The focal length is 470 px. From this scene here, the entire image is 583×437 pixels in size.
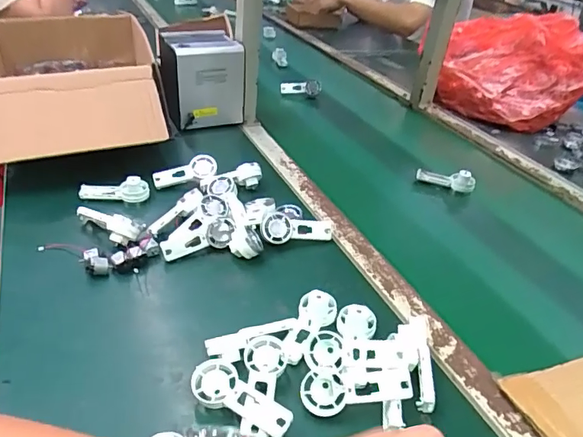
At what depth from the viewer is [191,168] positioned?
27.43 inches

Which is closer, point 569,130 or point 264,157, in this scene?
point 264,157

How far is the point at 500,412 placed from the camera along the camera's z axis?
432mm

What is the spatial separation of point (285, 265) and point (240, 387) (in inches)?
8.12

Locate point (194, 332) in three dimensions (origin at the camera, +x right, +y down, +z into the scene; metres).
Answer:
(-0.102, 0.118, 0.484)

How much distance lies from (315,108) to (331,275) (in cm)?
60.6

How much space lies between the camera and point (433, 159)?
105.6 centimetres

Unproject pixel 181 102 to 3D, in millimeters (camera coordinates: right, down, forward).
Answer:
(-196, -207, 836)

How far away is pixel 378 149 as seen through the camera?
0.985 meters

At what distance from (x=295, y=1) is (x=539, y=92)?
1398 mm

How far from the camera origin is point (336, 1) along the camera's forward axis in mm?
1743

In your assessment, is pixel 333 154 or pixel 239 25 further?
pixel 333 154

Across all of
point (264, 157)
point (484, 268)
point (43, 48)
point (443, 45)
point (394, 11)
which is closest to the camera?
point (484, 268)

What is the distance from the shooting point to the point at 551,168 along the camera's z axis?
90.2 cm

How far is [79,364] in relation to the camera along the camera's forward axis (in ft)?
1.460

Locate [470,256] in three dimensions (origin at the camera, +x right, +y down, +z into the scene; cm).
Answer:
(26.2, 5.6, 69.9)

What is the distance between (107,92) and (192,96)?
0.163 m

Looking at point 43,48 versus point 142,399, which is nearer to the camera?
point 142,399

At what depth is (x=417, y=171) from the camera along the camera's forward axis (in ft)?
2.696

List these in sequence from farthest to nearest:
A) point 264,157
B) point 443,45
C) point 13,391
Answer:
point 443,45
point 264,157
point 13,391

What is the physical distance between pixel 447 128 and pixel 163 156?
0.633 metres

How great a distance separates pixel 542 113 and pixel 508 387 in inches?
31.04

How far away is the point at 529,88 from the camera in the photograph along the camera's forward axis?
1.057m
